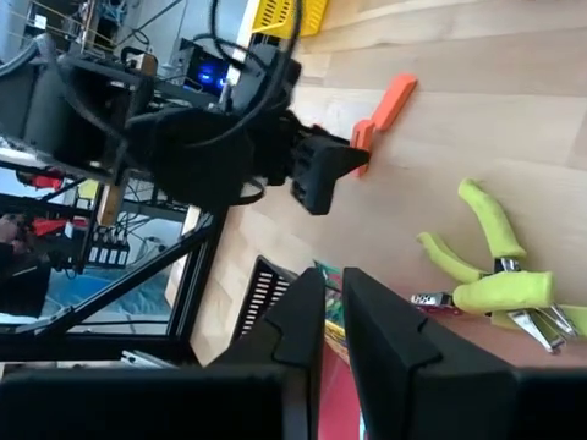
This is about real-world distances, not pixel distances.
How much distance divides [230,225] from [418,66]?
39.5 centimetres

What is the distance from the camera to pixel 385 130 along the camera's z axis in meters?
0.40

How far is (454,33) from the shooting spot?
35.3 cm

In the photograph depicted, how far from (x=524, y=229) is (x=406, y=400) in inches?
10.05

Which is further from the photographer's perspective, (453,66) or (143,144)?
(453,66)

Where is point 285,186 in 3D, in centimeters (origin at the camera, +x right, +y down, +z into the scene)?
(-1.1, -4.6, 54.3)

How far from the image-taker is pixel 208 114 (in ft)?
0.78

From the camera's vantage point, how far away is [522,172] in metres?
0.28

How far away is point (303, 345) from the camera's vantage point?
0.07 meters

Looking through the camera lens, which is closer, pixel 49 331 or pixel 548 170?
pixel 548 170

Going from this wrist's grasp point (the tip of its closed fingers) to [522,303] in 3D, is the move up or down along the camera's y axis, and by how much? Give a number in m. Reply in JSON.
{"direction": "down", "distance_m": 0.027}

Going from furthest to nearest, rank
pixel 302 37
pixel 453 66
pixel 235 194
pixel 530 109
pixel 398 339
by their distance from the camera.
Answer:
pixel 302 37 → pixel 453 66 → pixel 530 109 → pixel 235 194 → pixel 398 339

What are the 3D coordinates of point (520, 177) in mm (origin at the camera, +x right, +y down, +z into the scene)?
(163, -30, 281)

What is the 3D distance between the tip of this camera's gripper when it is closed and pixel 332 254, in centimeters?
33.0

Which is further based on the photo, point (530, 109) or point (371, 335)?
point (530, 109)

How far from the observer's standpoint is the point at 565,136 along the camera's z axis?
26.2 centimetres

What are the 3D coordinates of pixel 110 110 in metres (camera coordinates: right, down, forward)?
(-0.127, -0.076, 0.275)

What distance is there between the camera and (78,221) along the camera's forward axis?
1.93 metres

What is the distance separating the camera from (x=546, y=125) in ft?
0.90

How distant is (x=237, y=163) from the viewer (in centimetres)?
25.1

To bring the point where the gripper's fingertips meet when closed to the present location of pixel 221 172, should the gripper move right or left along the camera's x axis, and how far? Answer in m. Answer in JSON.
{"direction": "left", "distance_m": 0.057}

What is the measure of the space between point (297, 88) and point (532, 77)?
1.106 ft

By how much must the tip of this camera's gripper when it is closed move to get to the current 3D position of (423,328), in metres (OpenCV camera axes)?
(0.011, 0.001, -0.039)

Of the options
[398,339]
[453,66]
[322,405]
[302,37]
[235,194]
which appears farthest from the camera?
[302,37]

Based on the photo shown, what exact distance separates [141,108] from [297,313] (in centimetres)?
23.3

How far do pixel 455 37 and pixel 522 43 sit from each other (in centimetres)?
6.8

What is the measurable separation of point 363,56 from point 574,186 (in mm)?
281
